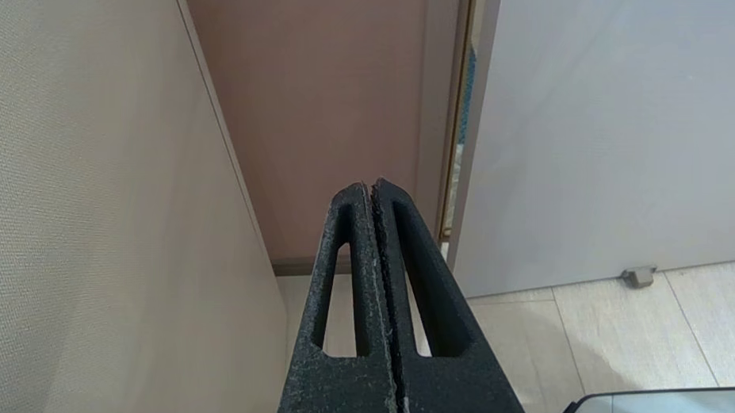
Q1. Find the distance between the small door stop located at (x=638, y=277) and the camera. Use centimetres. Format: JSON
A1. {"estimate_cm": 87.2}

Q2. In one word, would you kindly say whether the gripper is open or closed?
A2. Closed

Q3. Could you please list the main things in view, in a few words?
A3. Gripper, doors, wall, floor, door stop

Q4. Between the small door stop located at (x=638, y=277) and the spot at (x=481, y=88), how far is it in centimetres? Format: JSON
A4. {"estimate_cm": 50.3}

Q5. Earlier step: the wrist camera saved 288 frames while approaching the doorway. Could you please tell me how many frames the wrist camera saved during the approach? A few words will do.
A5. 288 frames

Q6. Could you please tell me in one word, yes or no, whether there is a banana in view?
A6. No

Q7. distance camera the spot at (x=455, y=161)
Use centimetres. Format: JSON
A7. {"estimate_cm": 67.7}

